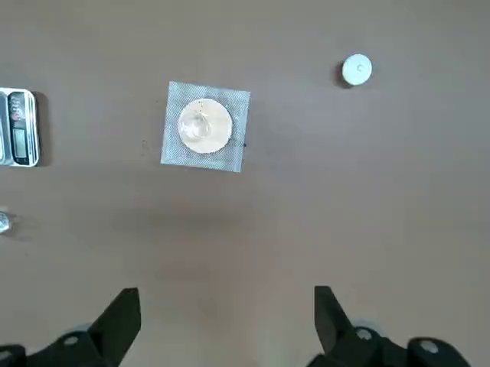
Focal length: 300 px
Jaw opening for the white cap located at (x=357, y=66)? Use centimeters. Approximately 5.0 centimeters.
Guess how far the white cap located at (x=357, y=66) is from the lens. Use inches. Approximately 20.5 inches.
